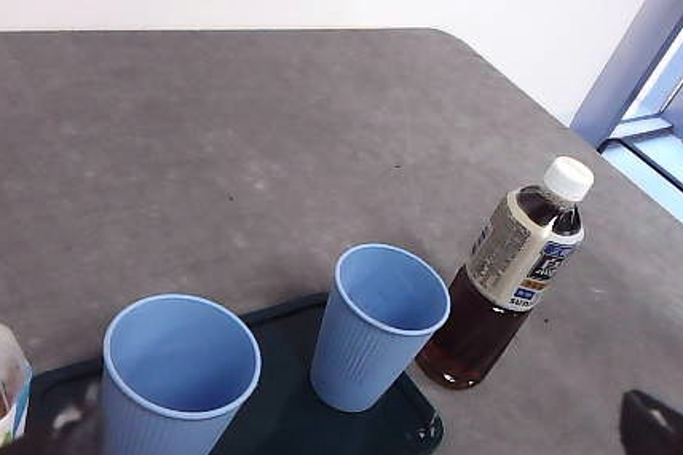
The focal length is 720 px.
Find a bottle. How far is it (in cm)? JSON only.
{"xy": [532, 233], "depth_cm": 48.6}
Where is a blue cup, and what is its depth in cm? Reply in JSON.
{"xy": [181, 356], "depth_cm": 43.5}
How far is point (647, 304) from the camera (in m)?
0.809
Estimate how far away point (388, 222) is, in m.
0.748
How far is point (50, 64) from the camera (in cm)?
73.2
